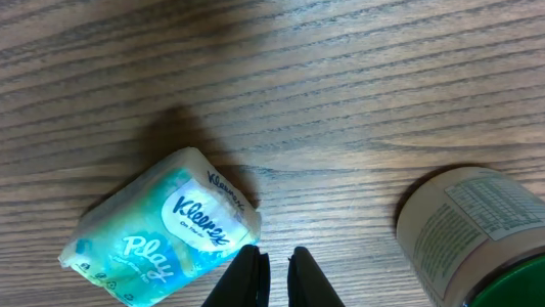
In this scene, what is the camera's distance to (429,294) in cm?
14.6

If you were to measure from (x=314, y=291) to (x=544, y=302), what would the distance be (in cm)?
8.4

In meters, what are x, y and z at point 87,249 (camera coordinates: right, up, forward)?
(-0.077, -0.040, 0.139)

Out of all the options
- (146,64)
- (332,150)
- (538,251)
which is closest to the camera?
(538,251)

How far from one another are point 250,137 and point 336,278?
10.5cm

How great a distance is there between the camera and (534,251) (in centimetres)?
11.4

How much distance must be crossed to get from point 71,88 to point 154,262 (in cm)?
8.3

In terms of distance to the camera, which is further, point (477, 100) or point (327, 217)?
point (327, 217)

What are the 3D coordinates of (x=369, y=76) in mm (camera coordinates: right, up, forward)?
(42, 34, 144)

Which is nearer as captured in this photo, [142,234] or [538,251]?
[538,251]

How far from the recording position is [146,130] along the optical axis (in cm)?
14.8

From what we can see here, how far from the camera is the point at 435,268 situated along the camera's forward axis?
14.1 cm

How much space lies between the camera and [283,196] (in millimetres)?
169

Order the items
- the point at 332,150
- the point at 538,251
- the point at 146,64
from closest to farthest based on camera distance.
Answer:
the point at 538,251, the point at 146,64, the point at 332,150

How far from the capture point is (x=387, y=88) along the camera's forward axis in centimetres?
14.8

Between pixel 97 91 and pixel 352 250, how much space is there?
15.2 cm

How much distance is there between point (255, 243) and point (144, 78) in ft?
0.28

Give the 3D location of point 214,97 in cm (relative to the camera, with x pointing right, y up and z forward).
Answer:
(-2.5, 2.4, 14.4)

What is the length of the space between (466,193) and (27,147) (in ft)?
0.65

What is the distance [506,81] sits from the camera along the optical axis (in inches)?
5.90

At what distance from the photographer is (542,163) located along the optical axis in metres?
0.17

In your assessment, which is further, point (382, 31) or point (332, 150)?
point (332, 150)

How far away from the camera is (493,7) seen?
135 millimetres
